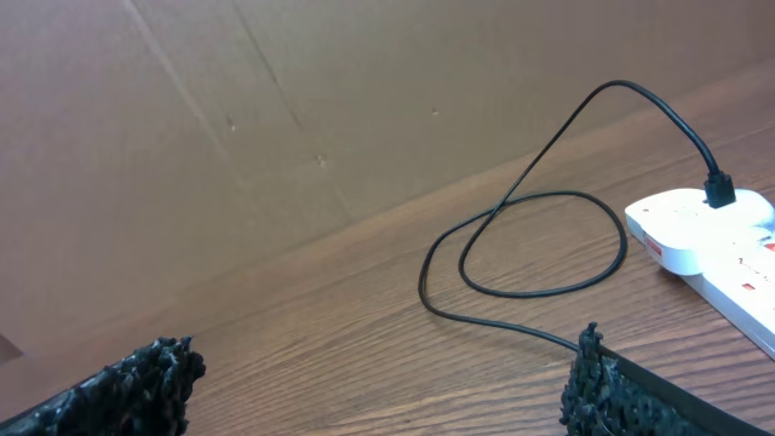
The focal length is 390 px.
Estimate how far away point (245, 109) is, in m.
0.597
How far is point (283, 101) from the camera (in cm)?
58.8
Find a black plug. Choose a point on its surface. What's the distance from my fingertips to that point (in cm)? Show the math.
Where the fingertips would meet: pixel (382, 360), depth ≈ 9.5 cm
Black plug: pixel (719, 188), depth ≈ 25.4 cm
Ahead = object depth − fingertip depth = 25.4 − 9.5 = 15.9 cm
Right of the fingertips ≈ 22.0 cm
Down from the fingertips ≈ -5.3 cm
Straight-line distance = √(ahead² + right² + down²) = √(15.9² + 22.0² + (-5.3)²) = 27.7 cm
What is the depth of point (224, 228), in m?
0.689
